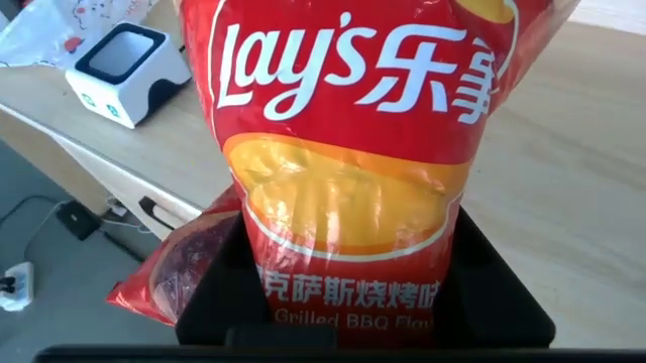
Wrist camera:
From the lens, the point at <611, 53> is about 39 centimeters away.
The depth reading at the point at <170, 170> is 36 centimeters.
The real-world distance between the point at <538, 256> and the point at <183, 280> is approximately 28 centimeters.
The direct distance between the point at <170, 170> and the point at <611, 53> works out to 53 centimeters.
